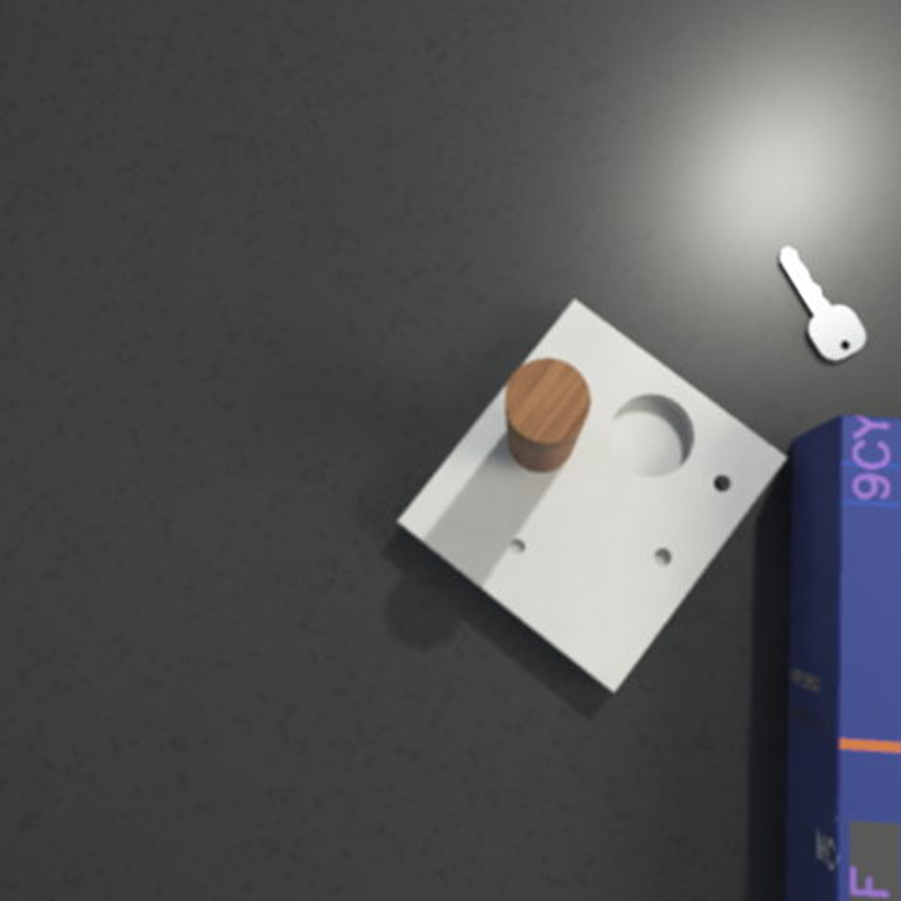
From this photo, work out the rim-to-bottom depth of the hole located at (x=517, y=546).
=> around 3 millimetres
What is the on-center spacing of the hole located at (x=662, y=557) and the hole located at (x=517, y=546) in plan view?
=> around 49 millimetres
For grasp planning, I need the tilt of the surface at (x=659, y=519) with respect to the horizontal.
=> around 0 deg
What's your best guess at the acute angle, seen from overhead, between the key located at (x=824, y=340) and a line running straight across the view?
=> around 62 deg
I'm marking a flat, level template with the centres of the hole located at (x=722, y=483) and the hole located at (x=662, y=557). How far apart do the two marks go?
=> around 32 millimetres
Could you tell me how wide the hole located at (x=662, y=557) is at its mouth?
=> around 6 millimetres
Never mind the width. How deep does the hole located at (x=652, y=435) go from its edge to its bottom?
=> around 8 millimetres
